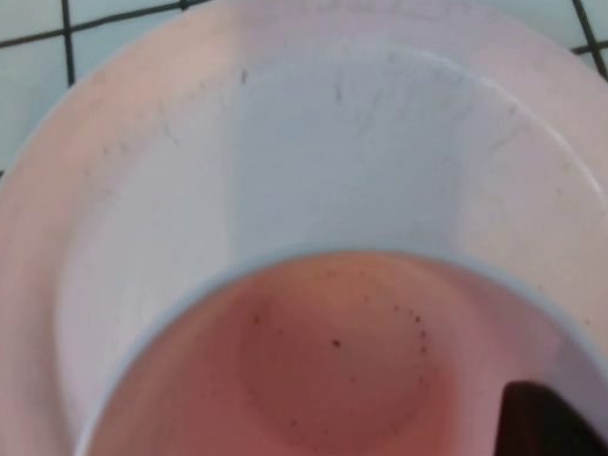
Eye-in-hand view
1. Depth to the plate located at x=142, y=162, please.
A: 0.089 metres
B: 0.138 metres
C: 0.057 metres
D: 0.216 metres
D
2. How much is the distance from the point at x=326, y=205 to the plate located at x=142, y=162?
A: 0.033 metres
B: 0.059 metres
B
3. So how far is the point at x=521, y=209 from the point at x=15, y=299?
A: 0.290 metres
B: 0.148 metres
B
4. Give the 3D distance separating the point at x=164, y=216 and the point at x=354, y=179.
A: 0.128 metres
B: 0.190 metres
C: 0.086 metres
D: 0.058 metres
D
